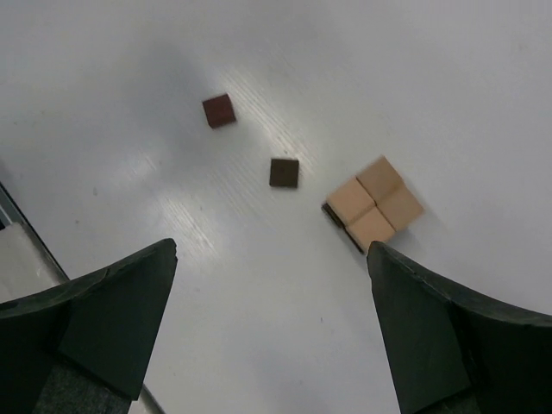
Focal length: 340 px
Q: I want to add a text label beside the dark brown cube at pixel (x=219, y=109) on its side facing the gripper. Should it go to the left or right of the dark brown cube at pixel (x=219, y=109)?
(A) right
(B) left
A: A
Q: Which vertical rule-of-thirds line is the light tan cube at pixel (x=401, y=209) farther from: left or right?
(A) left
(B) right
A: A
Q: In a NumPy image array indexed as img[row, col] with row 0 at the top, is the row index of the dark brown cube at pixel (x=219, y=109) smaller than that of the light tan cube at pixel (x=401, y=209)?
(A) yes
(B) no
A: A
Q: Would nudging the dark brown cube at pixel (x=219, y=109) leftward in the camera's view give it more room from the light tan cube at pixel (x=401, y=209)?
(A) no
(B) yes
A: B
